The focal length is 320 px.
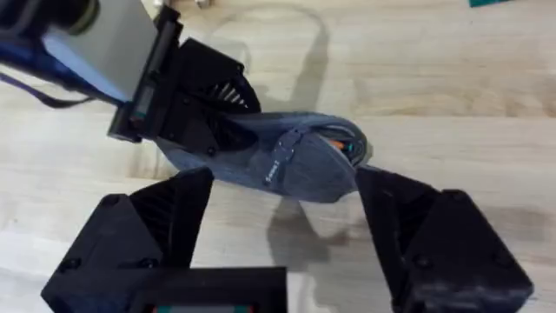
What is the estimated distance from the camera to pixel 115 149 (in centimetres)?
43.6

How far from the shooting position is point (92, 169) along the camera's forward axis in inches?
17.22

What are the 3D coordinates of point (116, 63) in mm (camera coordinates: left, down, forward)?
(98, -52, 188)

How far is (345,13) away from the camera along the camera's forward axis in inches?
15.54

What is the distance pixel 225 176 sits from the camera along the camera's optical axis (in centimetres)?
34.8

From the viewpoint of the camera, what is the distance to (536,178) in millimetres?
296

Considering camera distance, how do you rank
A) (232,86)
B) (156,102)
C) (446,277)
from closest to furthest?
(446,277), (156,102), (232,86)

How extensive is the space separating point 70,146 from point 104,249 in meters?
0.422

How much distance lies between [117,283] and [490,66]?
1.248 ft

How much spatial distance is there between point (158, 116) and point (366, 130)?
218mm

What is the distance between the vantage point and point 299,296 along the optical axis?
1.066 ft

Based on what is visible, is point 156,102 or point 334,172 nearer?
point 156,102

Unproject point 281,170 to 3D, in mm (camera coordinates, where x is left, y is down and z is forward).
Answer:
(1, 18, 301)

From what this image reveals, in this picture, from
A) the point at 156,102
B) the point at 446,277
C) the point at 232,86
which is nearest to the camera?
the point at 446,277

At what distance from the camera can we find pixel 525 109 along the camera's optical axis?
1.027 feet

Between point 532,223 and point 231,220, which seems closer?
point 532,223

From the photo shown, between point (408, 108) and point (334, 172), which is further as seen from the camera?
point (408, 108)

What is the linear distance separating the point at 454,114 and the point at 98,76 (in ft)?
1.052

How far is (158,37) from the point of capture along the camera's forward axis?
22.7 cm

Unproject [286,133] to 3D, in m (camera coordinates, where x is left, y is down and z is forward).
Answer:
(-0.004, -0.017, 0.288)

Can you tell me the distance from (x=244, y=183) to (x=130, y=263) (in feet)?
0.767

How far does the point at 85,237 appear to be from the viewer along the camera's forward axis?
0.122 m

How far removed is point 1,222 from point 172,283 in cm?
51.9
